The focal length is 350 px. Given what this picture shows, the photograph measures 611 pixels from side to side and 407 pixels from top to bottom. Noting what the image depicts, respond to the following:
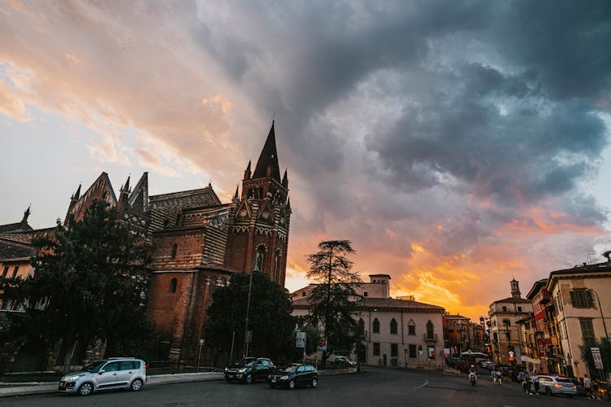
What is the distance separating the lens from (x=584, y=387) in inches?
1045

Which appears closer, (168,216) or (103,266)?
(103,266)

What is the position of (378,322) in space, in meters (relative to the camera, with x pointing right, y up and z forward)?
(12.13, -19.86, 57.88)

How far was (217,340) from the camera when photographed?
100 ft

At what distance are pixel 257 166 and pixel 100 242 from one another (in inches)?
1366

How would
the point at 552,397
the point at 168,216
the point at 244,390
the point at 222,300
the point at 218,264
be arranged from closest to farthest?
the point at 244,390
the point at 552,397
the point at 222,300
the point at 218,264
the point at 168,216

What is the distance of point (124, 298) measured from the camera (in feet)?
68.0

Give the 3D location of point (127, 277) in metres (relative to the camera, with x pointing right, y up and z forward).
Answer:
(-10.89, -4.51, 21.28)

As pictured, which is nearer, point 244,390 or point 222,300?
point 244,390

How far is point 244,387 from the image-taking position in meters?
19.6

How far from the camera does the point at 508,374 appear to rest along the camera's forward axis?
1818 inches

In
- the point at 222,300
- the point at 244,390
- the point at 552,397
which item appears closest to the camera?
the point at 244,390

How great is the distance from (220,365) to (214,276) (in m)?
8.59

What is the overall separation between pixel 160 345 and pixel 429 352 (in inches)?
1577

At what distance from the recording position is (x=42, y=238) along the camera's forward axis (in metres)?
20.4

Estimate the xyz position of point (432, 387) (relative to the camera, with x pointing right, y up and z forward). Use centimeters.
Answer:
(911, -1327, 2502)

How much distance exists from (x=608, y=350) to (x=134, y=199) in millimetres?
47852

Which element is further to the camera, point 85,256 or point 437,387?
point 437,387

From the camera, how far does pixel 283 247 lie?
4722 centimetres

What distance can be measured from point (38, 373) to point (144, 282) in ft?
31.8

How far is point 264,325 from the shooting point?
30.5 metres

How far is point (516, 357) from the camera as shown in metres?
71.1

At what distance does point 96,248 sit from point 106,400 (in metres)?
9.68
